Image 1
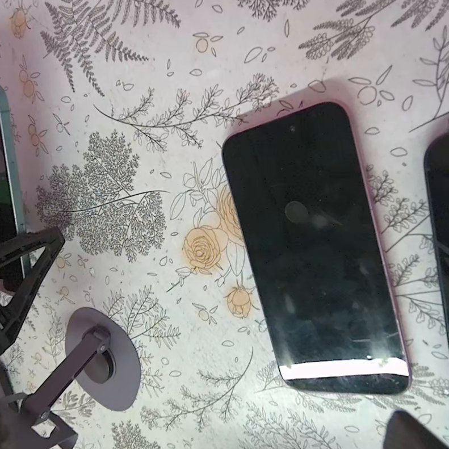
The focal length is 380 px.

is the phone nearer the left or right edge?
right
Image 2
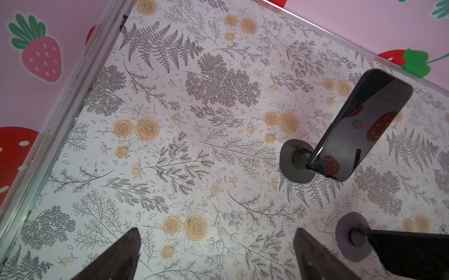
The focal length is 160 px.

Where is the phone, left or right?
right
